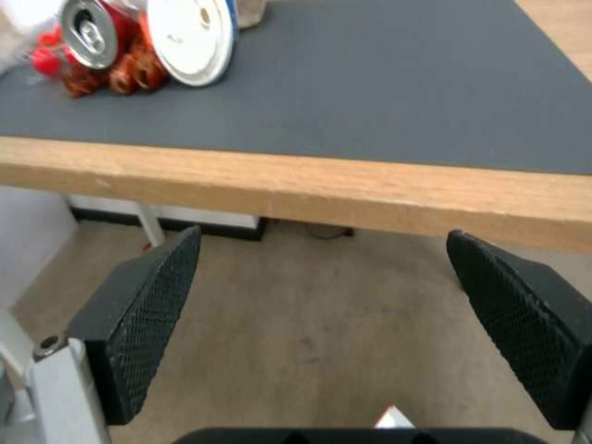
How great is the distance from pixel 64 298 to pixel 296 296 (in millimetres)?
862

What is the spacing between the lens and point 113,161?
0.246 m

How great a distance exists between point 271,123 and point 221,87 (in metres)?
0.091

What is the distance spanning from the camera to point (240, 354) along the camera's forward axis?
90.9 cm

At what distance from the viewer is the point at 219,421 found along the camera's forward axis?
31.97 inches

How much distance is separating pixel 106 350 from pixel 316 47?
351 millimetres

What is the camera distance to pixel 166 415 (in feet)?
2.682

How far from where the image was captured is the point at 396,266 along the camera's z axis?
41.79 inches

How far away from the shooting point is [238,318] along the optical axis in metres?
0.982

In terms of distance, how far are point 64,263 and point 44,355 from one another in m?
1.445

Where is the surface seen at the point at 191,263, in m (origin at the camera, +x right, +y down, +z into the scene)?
(-0.037, 0.011, 0.107)

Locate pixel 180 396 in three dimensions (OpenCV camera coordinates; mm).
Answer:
(-328, 368, 847)

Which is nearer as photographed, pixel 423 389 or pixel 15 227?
pixel 423 389

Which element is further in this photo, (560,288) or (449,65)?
(449,65)

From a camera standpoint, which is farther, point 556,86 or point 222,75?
point 222,75

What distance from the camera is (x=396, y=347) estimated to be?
0.886m

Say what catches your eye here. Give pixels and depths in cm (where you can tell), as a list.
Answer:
- bag [392, 419]
- table [346, 192]: 19.0 cm

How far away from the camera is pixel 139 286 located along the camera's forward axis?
0.080 meters
